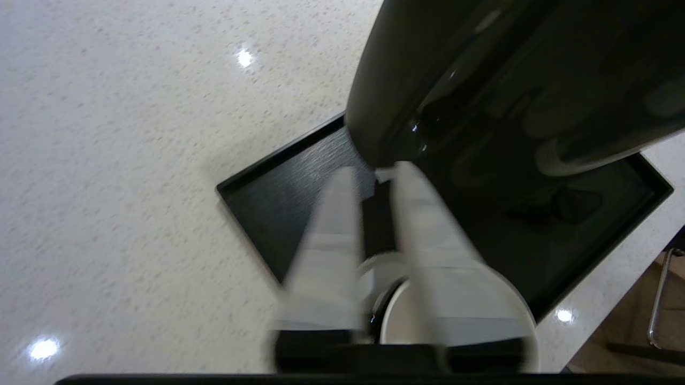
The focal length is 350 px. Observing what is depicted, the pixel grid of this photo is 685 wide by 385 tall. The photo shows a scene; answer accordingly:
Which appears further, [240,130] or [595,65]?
[240,130]

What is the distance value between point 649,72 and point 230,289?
0.905 feet

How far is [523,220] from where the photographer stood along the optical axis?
318 mm

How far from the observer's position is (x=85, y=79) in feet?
1.025

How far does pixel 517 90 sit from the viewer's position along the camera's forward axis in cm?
15.0

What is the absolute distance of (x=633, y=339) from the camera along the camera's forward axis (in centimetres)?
107.2

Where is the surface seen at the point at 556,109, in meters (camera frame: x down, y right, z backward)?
(-0.038, 0.095, -0.152)

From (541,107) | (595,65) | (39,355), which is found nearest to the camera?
(595,65)

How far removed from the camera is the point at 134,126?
0.998ft

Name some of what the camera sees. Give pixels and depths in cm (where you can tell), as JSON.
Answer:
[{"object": "tray", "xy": [283, 192], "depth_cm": 30.0}, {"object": "kettle", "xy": [481, 80]}]

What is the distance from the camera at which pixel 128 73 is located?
0.319 m

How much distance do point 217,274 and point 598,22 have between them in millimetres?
273

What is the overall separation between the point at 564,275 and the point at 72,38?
50.3 centimetres

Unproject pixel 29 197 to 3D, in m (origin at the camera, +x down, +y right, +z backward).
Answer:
(0.002, -0.249, -0.276)

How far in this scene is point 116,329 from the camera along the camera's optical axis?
255mm

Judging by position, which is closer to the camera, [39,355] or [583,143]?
[583,143]

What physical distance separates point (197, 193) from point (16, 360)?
166 millimetres

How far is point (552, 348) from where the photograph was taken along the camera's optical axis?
0.293m
